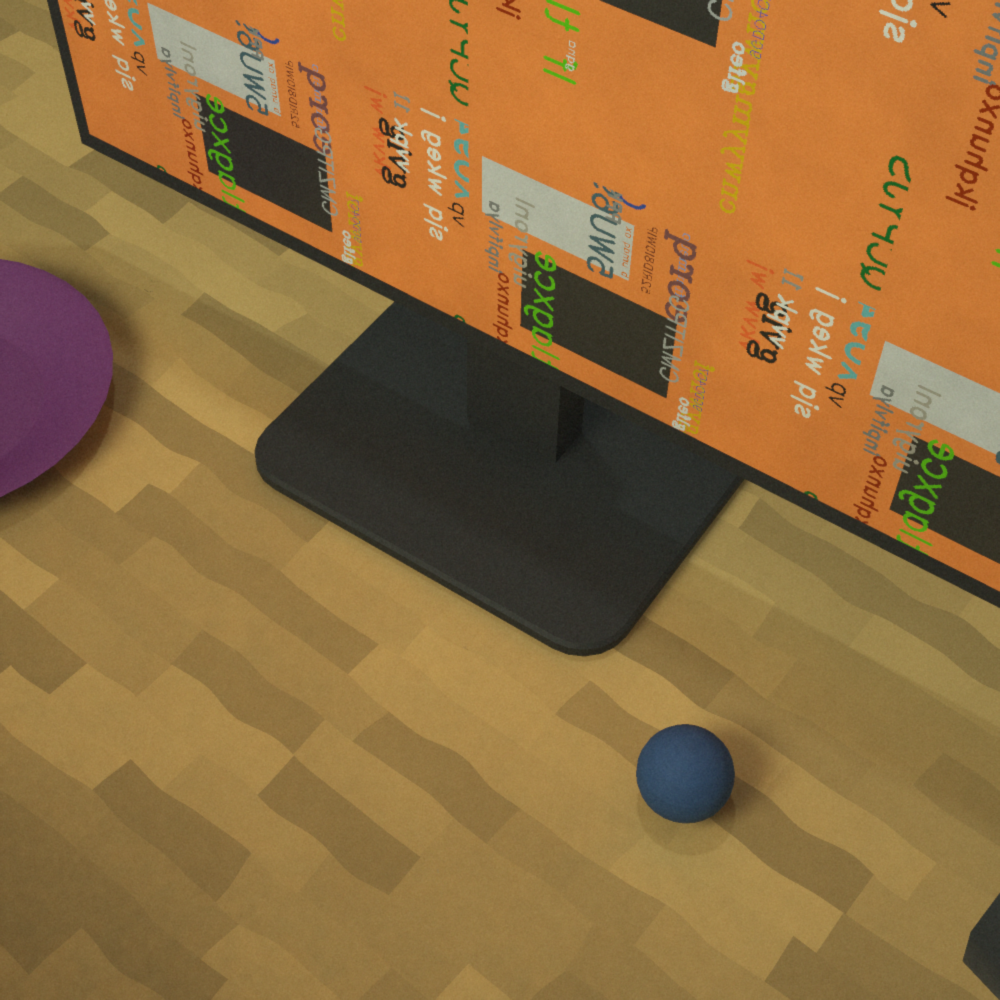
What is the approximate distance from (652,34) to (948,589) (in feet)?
1.112

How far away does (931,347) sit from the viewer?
2.010 feet

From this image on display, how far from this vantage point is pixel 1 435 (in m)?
0.843

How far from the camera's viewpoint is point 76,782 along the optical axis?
725mm

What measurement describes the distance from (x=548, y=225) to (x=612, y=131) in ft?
0.226

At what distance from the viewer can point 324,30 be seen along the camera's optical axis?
2.271 ft

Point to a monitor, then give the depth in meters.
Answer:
(603, 261), 0.688 meters

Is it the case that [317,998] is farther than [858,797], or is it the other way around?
[858,797]

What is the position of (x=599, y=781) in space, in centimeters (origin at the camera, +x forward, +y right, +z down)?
(72.8, 4.5, 12.6)

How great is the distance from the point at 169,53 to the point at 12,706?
315mm

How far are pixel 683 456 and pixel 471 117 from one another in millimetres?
234

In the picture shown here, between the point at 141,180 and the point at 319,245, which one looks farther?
the point at 141,180

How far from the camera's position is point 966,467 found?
645 millimetres

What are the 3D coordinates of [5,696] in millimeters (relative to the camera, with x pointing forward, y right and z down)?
(752, -229, 91)

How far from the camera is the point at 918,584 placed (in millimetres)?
797

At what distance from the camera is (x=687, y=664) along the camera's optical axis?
76.7cm

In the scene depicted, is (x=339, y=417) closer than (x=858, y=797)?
No

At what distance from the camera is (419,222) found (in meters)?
0.743
